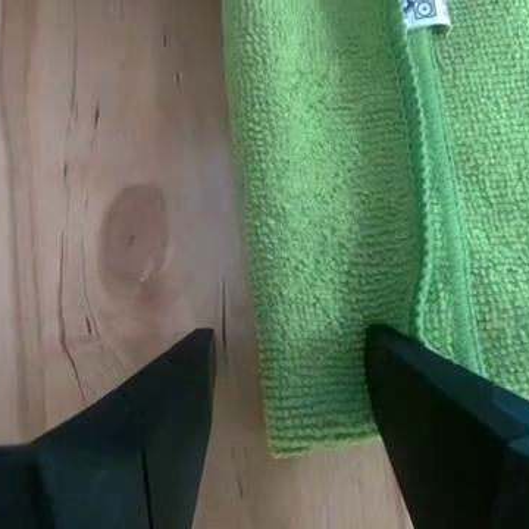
From the gripper's perspective, how far above or below its aim is the green towel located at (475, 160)? Answer in a sentence.
You need 4.1 centimetres up.
Need to know: does aligning with the green towel require a leftward move of the jaws? (Y/N)
N.
how far ahead along the gripper direction is the green towel
Answer in a sentence.
It's 1.0 centimetres.
